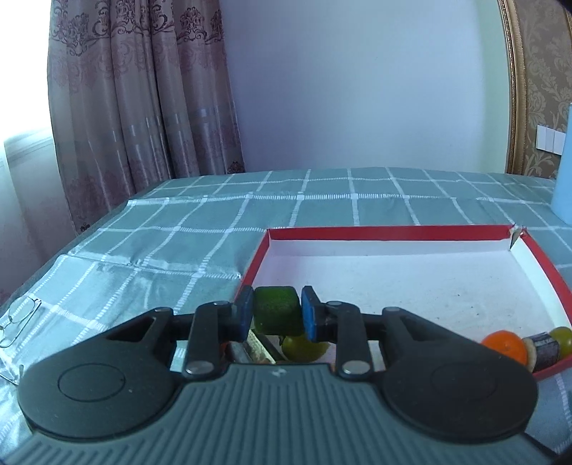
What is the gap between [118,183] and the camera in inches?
30.48

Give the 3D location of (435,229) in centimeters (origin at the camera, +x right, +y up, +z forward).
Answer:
(17.5, -0.3, 26.2)

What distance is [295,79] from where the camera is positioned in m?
1.02

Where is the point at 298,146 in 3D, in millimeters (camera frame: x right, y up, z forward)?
(87, 364, 1164)

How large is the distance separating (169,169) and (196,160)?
11.6 cm

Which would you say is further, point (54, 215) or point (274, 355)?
point (54, 215)

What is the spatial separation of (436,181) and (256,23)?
104.0cm

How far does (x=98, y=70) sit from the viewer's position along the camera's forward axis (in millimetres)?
595

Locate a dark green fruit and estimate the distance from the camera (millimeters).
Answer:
[278, 310], 136 millimeters

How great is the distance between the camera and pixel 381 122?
37.56 inches

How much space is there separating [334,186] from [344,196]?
0.06 meters

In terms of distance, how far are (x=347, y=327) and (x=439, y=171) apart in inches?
23.01

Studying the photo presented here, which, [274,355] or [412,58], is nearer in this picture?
[274,355]

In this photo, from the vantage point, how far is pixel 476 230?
0.25 meters

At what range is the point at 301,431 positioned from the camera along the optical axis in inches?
1.61

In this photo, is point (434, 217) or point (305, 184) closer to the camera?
point (434, 217)

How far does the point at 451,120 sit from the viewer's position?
811mm

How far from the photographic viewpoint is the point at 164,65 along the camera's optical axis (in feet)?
2.56

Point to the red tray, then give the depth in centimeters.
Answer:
[386,231], 27.4 centimeters
